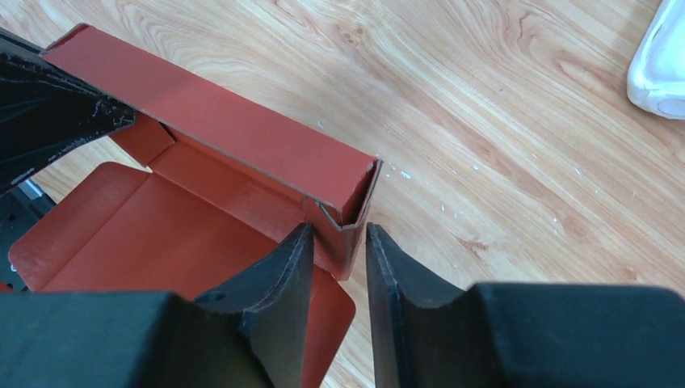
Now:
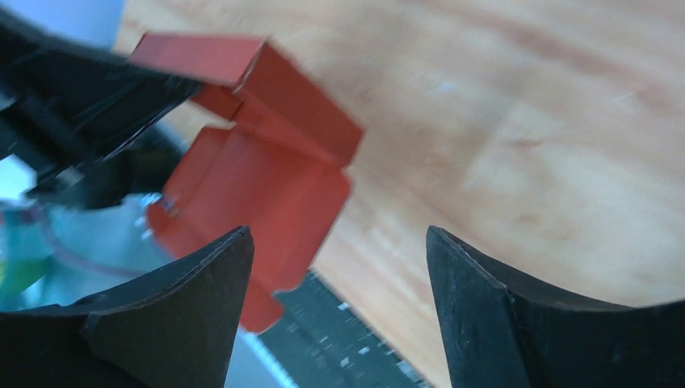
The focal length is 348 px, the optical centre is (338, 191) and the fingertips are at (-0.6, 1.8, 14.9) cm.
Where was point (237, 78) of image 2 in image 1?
[340, 206]
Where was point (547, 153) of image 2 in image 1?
[493, 258]
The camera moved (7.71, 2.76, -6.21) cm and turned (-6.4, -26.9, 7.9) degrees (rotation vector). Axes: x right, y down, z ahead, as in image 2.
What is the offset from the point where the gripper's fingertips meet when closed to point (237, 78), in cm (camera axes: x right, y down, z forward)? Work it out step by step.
Same point in image 1: (340, 206)
Lens distortion: small
Corrected for the turn = (340, 206) rotated by (6.4, 26.9, -7.9) degrees = (516, 153)
Parallax in x = 516 - 237 = 279 px
Pixels from centre = 516 - 338 = 178 px
Depth = (focal length * move right - pixels from centre * move ahead) / parallax = (348 * 7.71 - 178 * (-6.21)) / 279 = (2683.08 - (-1105.38)) / 279 = 3788.46 / 279 = 13.6 cm
Right of the camera = (x - centre x) * depth / focal length = (237 - 338) * 13.6 / 348 = -3.9 cm
Down from the camera = (y - centre y) * depth / focal length = (78 - 191) * 13.6 / 348 = -4.4 cm
Offset = (right, down, depth) - fingertips = (-3.9, -4.4, 13.6) - (-0.6, 1.8, 14.9) = (-3.3, -6.2, -1.3) cm
Would the fingertips close on that exact spot? no
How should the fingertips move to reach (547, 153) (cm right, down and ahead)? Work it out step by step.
Same point in image 1: (493, 258)
Lens distortion: small
Corrected for the turn = (493, 258) rotated by (6.4, 26.9, -7.9) degrees = (771, 193)
Parallax in x = 771 - 547 = 224 px
Pixels from centre = 771 - 338 = 433 px
Depth = (focal length * move right - pixels from centre * move ahead) / parallax = (348 * 7.71 - 433 * (-6.21)) / 224 = (2683.08 - (-2688.93)) / 224 = 5372.01 / 224 = 24.0 cm
Right of the camera = (x - centre x) * depth / focal length = (547 - 338) * 24.0 / 348 = 14.4 cm
Down from the camera = (y - centre y) * depth / focal length = (153 - 191) * 24.0 / 348 = -2.6 cm
Offset = (right, down, depth) - fingertips = (14.4, -2.6, 24.0) - (-0.6, 1.8, 14.9) = (15.0, -4.4, 9.1) cm
Would the fingertips close on that exact spot? no
